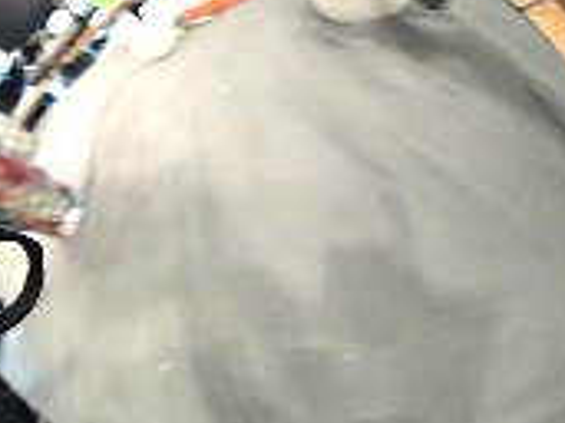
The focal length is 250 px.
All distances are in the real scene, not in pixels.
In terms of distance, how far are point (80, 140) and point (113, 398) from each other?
1.423 ft

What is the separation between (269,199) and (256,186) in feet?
0.058

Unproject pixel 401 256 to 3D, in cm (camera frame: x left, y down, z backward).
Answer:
(-8.3, 3.0, -17.3)

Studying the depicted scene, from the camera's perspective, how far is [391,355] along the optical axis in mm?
157

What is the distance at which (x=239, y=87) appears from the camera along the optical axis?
0.262m

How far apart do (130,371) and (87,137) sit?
0.405 m

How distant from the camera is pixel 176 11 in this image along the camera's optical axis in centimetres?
34.2

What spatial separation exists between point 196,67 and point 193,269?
265 millimetres

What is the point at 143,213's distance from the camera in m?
0.242

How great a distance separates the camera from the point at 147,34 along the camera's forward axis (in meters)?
0.336

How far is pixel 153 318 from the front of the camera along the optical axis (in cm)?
20.1

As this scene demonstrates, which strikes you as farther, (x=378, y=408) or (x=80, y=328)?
(x=80, y=328)

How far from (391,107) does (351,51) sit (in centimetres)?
8.1

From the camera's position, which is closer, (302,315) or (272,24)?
(302,315)

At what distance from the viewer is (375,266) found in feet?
0.582

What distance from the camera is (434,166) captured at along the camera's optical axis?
18.6 cm

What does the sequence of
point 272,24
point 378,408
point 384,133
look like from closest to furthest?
point 378,408
point 384,133
point 272,24

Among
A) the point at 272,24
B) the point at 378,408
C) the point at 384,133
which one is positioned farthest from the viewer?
the point at 272,24

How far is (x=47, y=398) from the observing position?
20.0cm

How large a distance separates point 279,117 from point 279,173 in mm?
59

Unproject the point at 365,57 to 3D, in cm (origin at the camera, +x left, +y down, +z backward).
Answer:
(-8.9, -14.9, -23.0)

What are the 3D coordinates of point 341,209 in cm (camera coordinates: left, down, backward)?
(-4.5, -0.1, -19.3)
